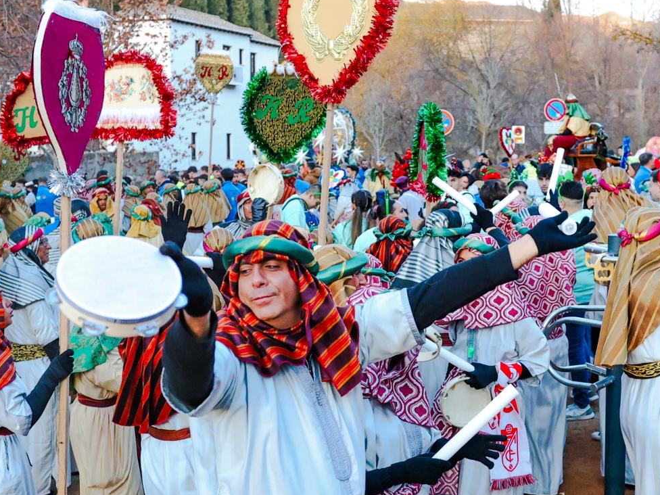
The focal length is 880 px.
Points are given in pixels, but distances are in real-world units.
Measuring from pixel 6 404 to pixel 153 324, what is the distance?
294 cm

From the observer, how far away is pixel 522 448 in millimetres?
5015

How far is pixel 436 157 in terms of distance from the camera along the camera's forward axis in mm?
7839

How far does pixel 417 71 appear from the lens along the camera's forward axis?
45.2 meters

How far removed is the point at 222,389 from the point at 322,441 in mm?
391

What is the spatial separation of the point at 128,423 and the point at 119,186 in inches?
67.6

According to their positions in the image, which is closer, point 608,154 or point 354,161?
point 608,154

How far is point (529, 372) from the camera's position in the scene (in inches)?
191

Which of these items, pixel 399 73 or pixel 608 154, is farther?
pixel 399 73

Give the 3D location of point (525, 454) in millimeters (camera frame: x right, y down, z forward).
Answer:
(1130, 1203, 5031)

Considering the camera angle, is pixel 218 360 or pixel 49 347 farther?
pixel 49 347

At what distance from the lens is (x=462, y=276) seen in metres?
2.54

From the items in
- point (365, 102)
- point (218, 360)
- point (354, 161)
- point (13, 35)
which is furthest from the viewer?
point (365, 102)

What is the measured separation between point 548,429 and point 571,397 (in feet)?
9.13

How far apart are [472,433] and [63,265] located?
4.89ft

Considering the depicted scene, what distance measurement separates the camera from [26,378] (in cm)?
656

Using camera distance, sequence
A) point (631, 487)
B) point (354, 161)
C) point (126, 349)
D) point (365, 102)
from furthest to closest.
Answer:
1. point (365, 102)
2. point (354, 161)
3. point (631, 487)
4. point (126, 349)

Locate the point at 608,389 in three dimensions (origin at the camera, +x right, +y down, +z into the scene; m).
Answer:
(1.84, 0.93, 5.67)

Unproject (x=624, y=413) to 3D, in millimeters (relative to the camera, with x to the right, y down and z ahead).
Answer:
(1572, 888, 4592)

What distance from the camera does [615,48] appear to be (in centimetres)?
4809

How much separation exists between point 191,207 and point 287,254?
32.9 feet

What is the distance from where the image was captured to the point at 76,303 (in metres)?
1.88

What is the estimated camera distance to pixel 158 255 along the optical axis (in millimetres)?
2048
